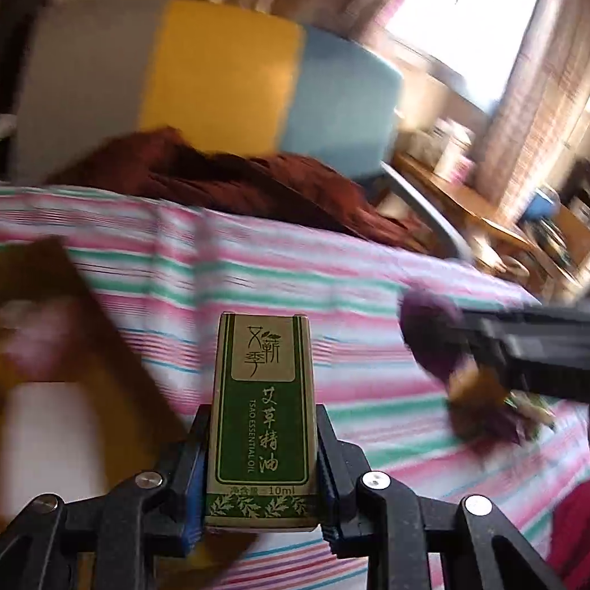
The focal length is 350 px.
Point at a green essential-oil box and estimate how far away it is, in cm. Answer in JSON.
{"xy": [263, 419], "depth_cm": 9.7}
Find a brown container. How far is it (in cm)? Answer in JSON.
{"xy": [86, 321], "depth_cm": 24.0}
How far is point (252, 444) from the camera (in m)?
0.093
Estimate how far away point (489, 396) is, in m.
0.300
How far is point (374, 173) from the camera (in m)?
1.008
